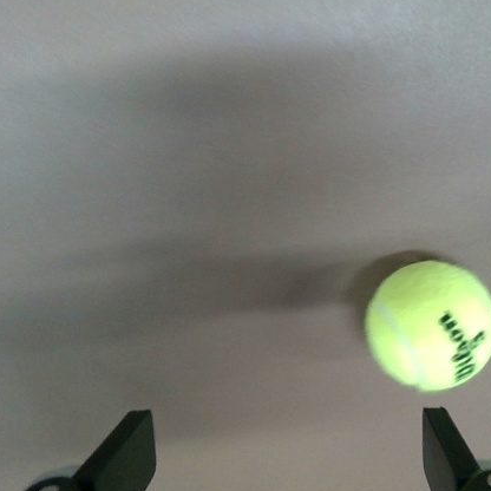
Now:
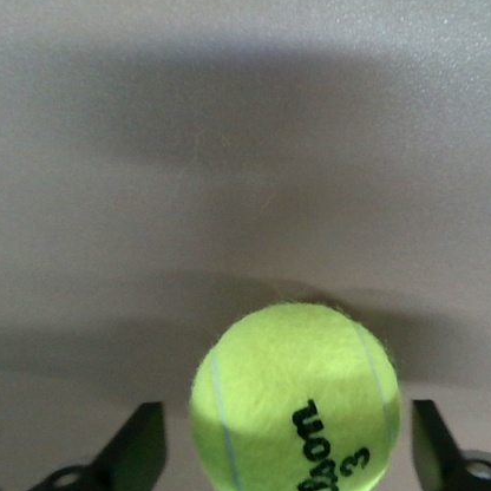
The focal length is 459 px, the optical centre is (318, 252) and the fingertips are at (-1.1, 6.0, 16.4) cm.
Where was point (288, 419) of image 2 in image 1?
[435, 323]
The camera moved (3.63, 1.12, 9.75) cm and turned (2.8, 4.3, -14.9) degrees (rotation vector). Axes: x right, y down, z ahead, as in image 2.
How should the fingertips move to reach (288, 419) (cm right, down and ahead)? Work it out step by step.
Same point in image 1: (435, 323)
Lens distortion: small
Corrected for the turn = (435, 323) rotated by (-2.8, -4.3, 14.9) degrees = (375, 368)
Disparity in x = 375 - 288 = 87 px
Pixels from centre = 375 - 318 = 57 px
Depth = (focal length * move right - pixels from centre * move ahead) / disparity = (459 * 3.63 - 57 * 9.75) / 87 = (1666.17 - 555.75) / 87 = 1110.42 / 87 = 12.8 cm
Right of the camera = (x - centre x) * depth / focal length = (288 - 318) * 12.8 / 459 = -0.8 cm
Down from the camera = (y - centre y) * depth / focal length = (419 - 252) * 12.8 / 459 = 4.7 cm
From the fingertips = (right, down, depth) - fingertips = (-0.8, 4.7, 12.8) - (-1.1, 6.0, 16.4) = (0.3, -1.3, -3.6) cm
Between the fingers? maybe
